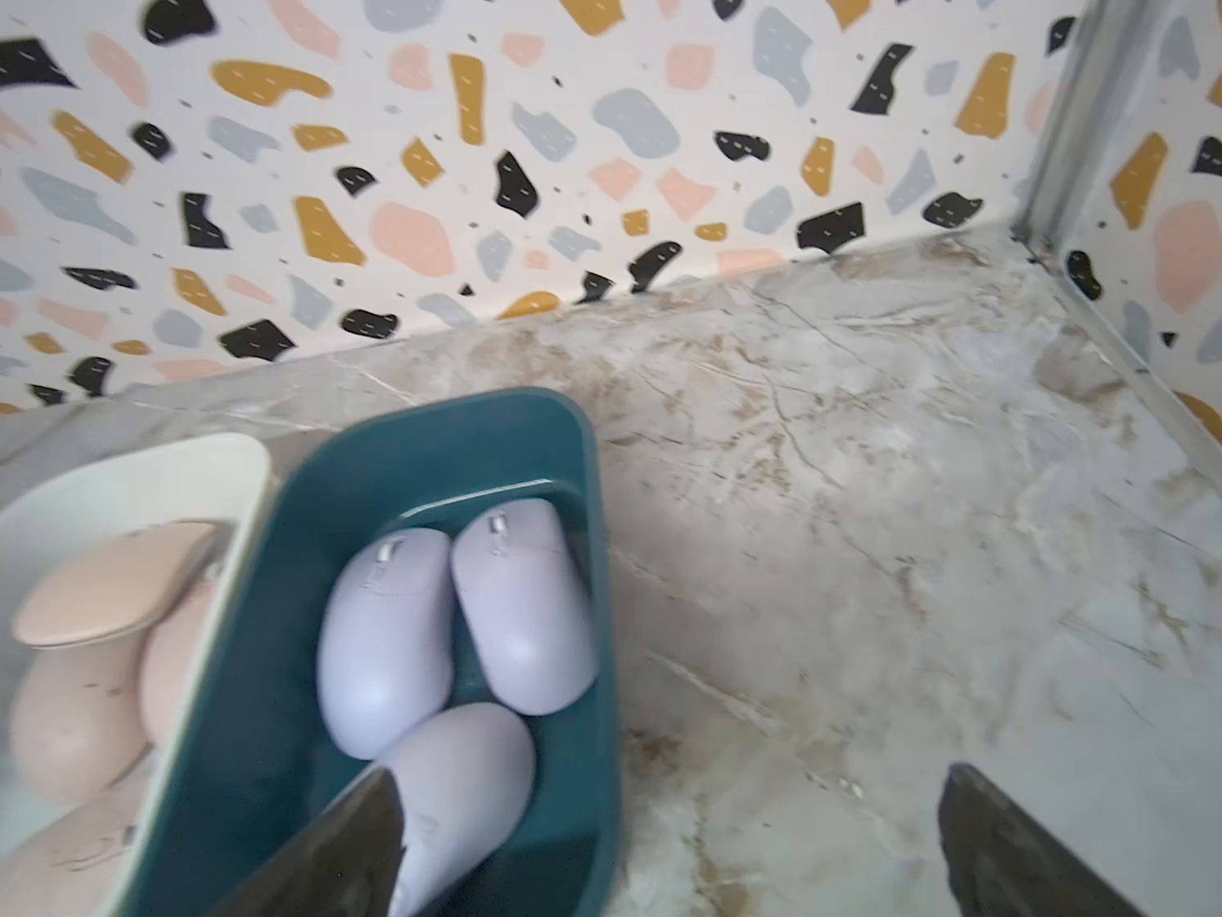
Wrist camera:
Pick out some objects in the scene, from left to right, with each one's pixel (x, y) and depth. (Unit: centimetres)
1. pink computer mouse: [385, 667], 24.7 cm
2. pink computer mouse: [523, 598], 25.1 cm

